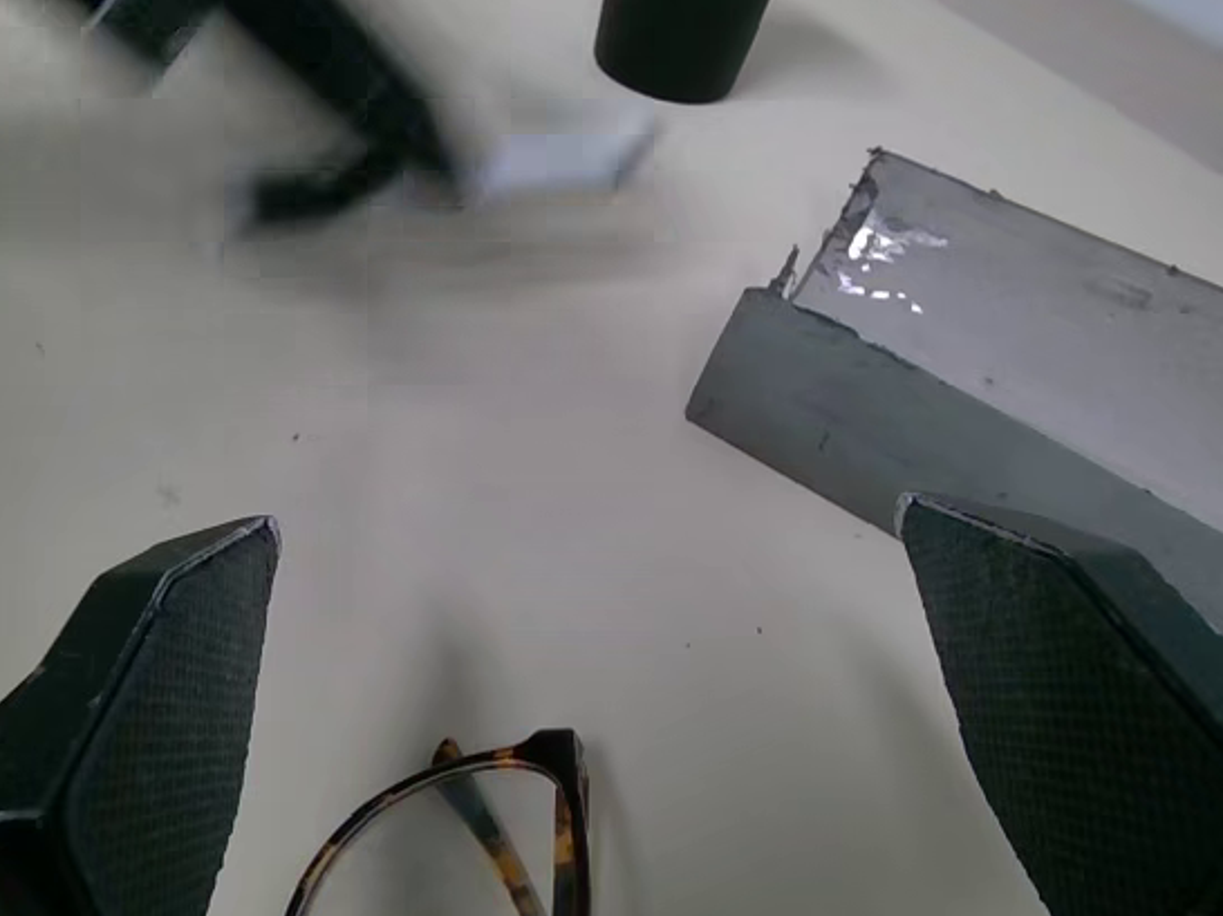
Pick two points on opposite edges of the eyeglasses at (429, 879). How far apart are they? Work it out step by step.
Actual span ≈ 4.5 cm
Opposite edges: (301, 879), (590, 879)
Span in pixels = 590 - 301 = 289 px
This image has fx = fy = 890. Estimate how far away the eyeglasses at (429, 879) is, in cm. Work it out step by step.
Distance from the camera = focal length · actual span / span in pixels = 890 · 4.5 / 289 = 13.9 cm
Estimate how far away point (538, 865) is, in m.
0.14
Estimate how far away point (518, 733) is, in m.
0.15
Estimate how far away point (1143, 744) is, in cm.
6.4
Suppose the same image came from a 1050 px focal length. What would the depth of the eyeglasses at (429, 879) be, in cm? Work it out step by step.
Distance from the camera = focal length · actual span / span in pixels = 1050 · 4.5 / 289 = 16.3 cm
